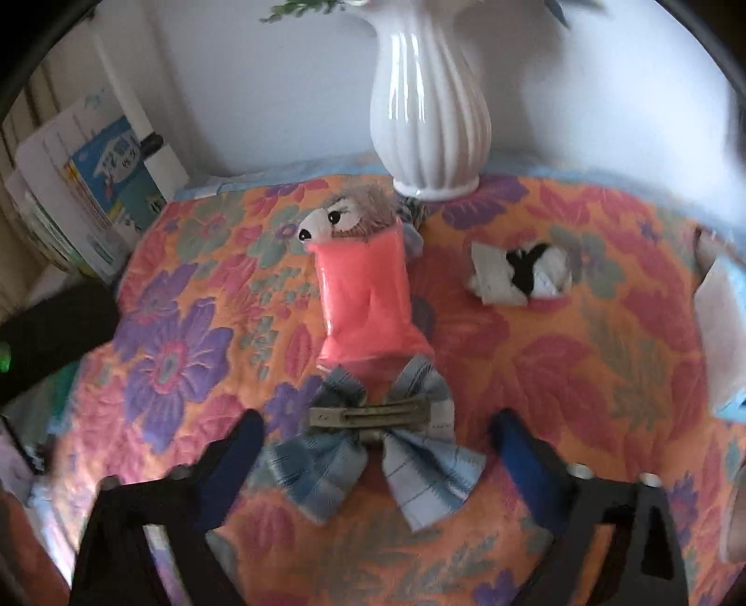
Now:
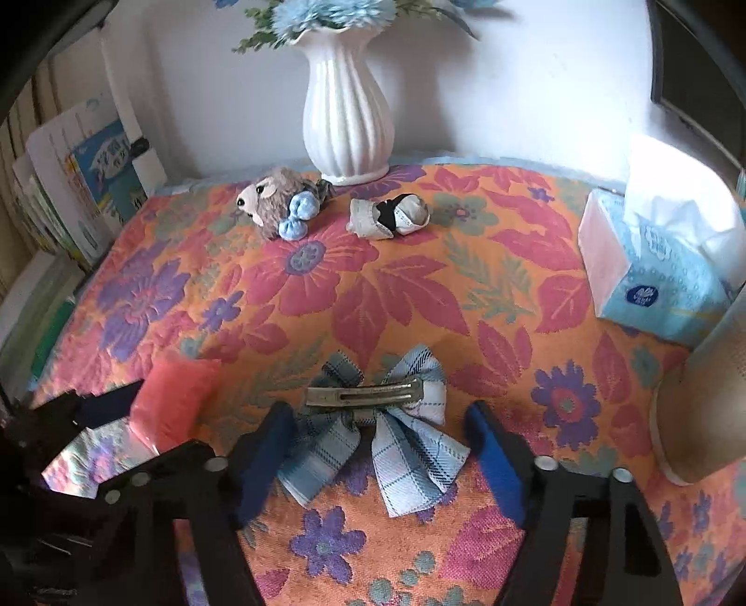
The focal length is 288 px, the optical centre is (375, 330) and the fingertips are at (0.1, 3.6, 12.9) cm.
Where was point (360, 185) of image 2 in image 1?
[450, 202]
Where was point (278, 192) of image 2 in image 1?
[363, 223]
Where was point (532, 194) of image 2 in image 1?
[641, 231]
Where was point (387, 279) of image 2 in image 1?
[529, 375]
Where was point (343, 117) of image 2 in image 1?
[430, 113]
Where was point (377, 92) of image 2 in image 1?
[470, 80]
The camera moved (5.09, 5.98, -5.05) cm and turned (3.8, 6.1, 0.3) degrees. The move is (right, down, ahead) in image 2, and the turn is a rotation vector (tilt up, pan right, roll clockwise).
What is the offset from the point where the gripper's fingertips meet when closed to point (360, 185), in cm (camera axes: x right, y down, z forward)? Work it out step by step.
Same point in image 1: (450, 202)
Lens distortion: too large to triangulate
Estimated depth ≈ 26.4 cm
Right of the camera ≈ -1.6 cm
Down from the camera ≈ -14.6 cm
From the fingertips = (right, down, depth) - fingertips = (-1.6, -14.6, 26.4) - (0.1, 3.6, 12.9) = (-1.7, -18.2, 13.5) cm
Between the fingers? no
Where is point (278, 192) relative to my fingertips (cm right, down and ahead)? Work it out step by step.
Same point in image 1: (363, 223)
Lens distortion: too large to triangulate
Estimated depth ≈ 18.2 cm
Right of the camera ≈ -7.0 cm
Down from the camera ≈ -10.0 cm
From the fingertips = (right, down, depth) - fingertips = (-7.0, -10.0, 18.2) - (0.1, 3.6, 12.9) = (-7.1, -13.6, 5.3) cm
Between the fingers? no
